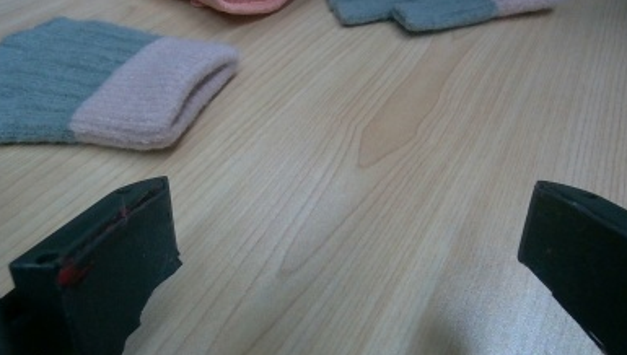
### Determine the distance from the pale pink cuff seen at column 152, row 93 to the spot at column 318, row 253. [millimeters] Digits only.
110

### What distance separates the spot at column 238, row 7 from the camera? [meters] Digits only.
0.230

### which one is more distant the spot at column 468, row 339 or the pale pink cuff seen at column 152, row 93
pale pink cuff seen at column 152, row 93

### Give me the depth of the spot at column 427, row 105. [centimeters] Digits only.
18.4

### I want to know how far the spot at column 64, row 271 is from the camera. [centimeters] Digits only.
5.5

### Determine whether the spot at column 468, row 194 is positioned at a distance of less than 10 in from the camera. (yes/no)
Yes

